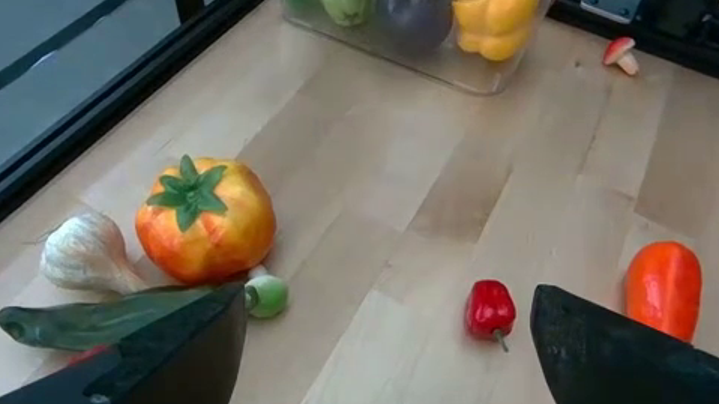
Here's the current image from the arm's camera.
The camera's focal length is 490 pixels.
(1) If you swept your gaze across the photo from one side edge to the other, which edge, left or right, should you start from to reach the dark green pod as early as possible?
a. right
b. left
Solution: b
(2) Suppose I mirror this picture across its horizontal axis. Would the dark green pod then appear on the left or right?
a. right
b. left
Solution: b
(3) Reading the photo row by row from the top, which of the garlic bulb or the dark green pod would you reach first?
a. the dark green pod
b. the garlic bulb
Solution: b
